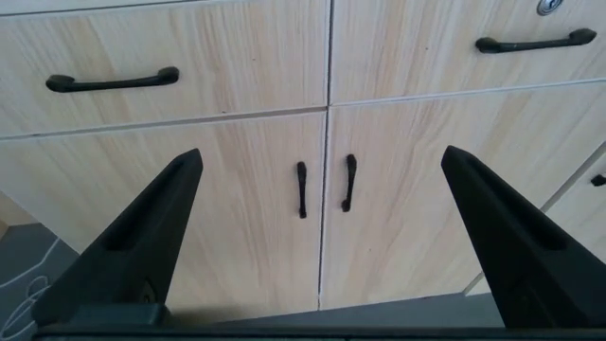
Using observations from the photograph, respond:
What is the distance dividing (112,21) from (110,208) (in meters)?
0.323

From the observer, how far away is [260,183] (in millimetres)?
486

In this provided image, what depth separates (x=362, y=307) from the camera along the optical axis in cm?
98.3

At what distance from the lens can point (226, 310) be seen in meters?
0.898

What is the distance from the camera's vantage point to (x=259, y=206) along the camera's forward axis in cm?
53.7

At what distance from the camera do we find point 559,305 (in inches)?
2.59

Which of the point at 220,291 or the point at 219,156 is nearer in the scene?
the point at 219,156

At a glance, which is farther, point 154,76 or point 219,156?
point 219,156

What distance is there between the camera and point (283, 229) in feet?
1.997

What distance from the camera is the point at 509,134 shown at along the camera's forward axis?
1.550 ft

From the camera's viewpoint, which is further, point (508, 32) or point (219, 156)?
point (219, 156)

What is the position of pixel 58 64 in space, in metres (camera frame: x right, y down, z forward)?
(-0.240, -0.106, 0.301)

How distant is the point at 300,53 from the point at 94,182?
34.8cm

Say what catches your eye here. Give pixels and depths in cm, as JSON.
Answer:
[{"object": "drawer handle", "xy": [113, 84], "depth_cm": 31.2}]

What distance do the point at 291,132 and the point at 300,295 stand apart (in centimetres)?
61.8

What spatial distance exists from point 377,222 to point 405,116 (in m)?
0.282

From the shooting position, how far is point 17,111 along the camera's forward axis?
0.335m

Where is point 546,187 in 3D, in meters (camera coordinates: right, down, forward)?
(0.485, 0.030, 0.609)
